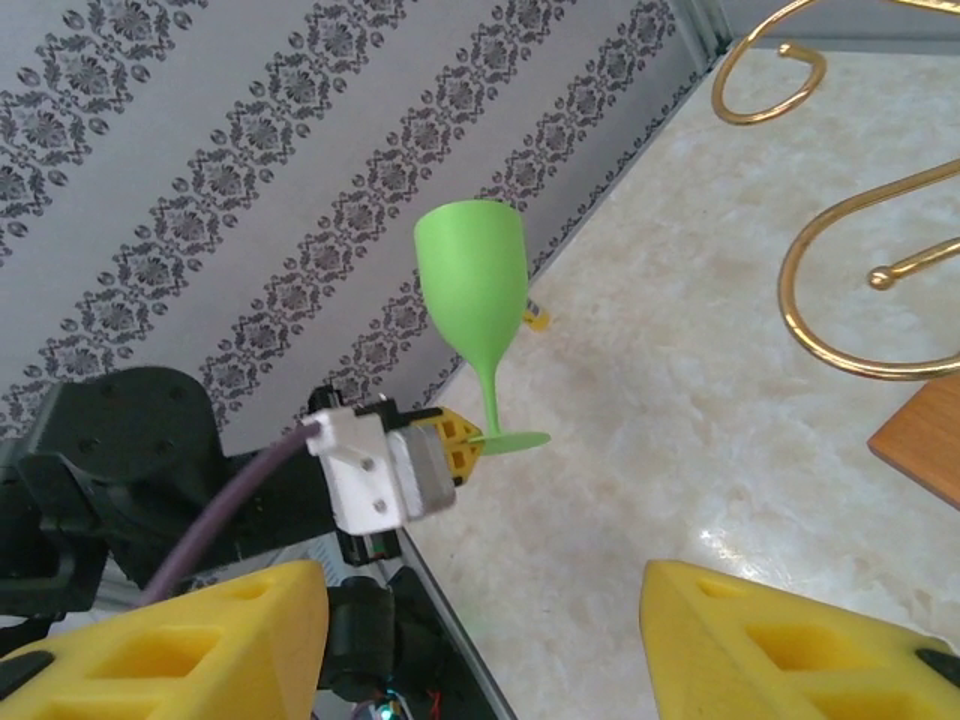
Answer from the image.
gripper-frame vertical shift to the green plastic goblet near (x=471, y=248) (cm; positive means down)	3.1
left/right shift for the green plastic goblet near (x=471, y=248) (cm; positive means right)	-0.5
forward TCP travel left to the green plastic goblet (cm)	33.3
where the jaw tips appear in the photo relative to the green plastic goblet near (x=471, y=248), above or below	below
